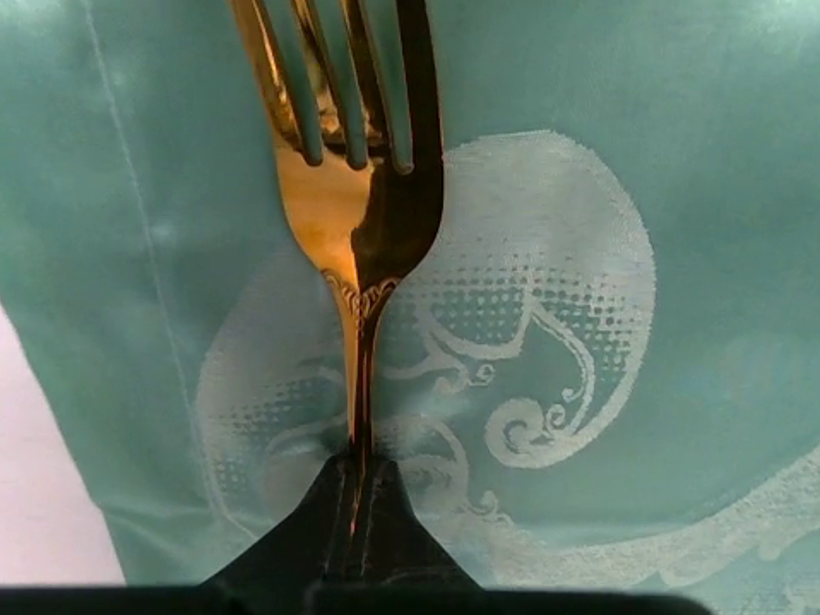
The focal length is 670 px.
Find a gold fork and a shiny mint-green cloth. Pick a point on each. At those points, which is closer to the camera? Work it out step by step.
Gold fork: pixel (362, 208), depth ≈ 10.2 cm
Shiny mint-green cloth: pixel (666, 367), depth ≈ 12.8 cm
Compare the depths: 10.2 < 12.8
Answer: gold fork
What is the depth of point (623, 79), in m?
0.094
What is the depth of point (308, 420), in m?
0.138
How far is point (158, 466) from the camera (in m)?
0.150
